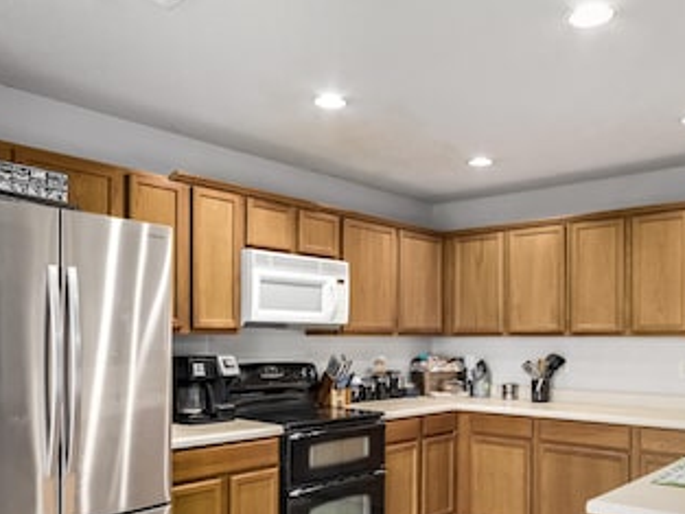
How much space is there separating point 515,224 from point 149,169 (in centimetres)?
259

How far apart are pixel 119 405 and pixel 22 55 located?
1.51m

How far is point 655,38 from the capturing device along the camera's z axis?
253 centimetres

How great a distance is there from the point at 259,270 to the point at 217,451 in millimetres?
1088

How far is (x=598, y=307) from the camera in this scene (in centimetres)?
437

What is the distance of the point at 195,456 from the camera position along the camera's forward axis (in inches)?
116

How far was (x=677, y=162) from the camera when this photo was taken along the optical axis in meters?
4.29

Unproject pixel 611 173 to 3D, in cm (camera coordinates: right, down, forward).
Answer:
(188, -56, 459)

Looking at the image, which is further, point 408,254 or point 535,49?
point 408,254

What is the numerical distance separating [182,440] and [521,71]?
2.18 meters

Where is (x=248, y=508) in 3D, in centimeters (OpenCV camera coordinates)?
(-46, 125, 314)

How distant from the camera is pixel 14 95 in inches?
127

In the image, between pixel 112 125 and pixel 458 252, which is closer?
pixel 112 125

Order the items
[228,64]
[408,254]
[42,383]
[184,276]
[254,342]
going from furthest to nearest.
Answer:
[408,254] → [254,342] → [184,276] → [228,64] → [42,383]

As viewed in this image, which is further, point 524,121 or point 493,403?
point 493,403

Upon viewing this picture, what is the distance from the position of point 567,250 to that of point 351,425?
2.04m

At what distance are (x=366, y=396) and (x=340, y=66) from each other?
2561 mm

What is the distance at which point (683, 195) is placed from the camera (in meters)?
4.35

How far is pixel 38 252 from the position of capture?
2.32 m

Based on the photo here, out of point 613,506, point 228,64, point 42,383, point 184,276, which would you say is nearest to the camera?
point 613,506

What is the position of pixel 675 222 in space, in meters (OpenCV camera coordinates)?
(2.10, -0.21, 4.11)

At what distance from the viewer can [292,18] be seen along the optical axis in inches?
96.4

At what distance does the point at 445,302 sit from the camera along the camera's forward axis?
520 centimetres
